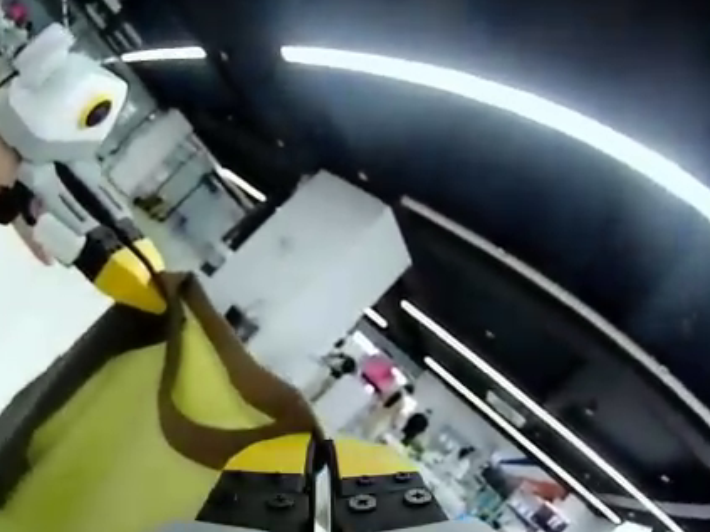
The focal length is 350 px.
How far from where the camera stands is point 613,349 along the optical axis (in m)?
2.48

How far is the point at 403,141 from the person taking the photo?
293.4 cm

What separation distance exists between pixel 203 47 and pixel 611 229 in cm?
465.9

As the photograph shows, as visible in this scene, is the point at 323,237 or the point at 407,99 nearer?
the point at 407,99

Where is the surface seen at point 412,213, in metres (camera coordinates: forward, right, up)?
(3.483, 0.568, 0.516)

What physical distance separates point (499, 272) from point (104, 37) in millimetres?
7704

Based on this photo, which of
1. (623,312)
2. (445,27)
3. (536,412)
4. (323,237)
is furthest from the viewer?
(536,412)

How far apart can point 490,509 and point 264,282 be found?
5112mm

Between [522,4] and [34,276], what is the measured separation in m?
2.39

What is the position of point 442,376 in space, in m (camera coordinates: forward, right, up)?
(6.026, 1.584, -1.957)

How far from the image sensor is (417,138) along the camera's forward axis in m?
2.79

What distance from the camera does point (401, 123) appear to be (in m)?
2.76

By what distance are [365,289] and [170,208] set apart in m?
4.06

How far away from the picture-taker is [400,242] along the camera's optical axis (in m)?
3.84

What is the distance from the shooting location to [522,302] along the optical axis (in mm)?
3076

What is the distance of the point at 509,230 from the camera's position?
2.82 m

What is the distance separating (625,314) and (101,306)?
3.46 metres

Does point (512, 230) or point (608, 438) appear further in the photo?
point (608, 438)

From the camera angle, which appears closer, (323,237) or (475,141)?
(475,141)

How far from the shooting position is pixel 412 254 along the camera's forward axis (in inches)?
168.74

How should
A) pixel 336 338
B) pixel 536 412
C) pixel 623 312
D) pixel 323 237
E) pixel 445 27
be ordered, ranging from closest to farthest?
1. pixel 445 27
2. pixel 623 312
3. pixel 323 237
4. pixel 336 338
5. pixel 536 412

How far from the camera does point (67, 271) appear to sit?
3.266 feet

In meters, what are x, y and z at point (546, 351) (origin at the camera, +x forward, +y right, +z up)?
(3.507, 2.166, -0.928)
